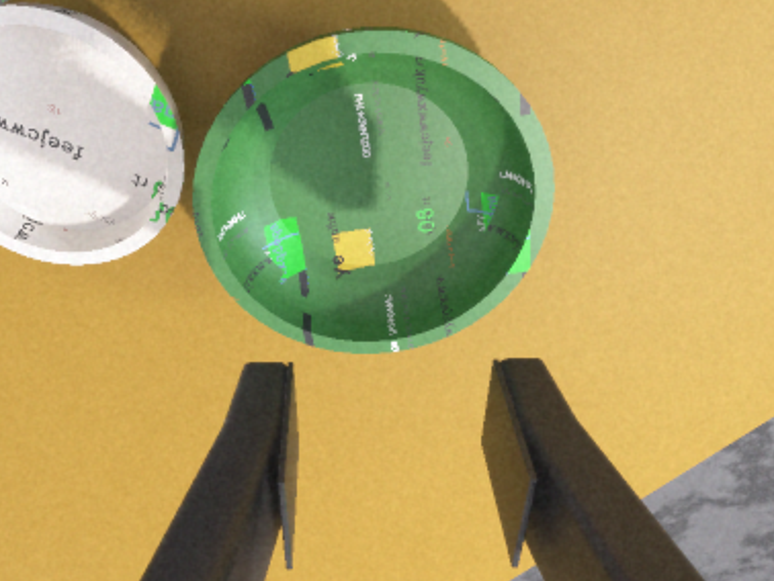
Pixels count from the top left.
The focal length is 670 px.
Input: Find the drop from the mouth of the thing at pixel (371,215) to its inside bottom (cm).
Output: 2.0
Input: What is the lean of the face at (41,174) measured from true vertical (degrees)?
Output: 90
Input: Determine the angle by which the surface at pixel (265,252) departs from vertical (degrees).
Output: 43
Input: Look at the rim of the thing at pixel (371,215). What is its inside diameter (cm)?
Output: 7.8
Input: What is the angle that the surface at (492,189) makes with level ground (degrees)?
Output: 42
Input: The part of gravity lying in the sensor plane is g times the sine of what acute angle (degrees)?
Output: 35
